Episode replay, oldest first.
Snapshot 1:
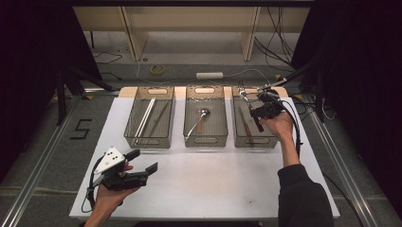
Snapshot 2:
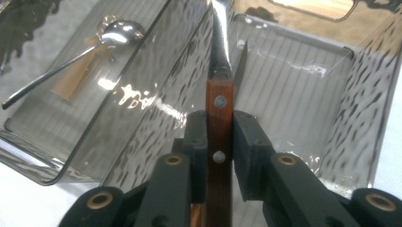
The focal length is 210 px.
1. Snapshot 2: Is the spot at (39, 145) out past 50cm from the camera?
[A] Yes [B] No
B
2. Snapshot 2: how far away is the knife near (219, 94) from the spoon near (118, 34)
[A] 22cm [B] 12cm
A
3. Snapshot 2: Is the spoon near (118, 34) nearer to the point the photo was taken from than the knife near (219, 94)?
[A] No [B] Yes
A
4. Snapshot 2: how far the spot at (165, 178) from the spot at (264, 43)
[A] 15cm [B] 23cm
B
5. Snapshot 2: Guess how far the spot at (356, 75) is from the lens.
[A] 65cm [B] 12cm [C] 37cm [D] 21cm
D
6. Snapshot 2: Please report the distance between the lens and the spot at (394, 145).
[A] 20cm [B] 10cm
A
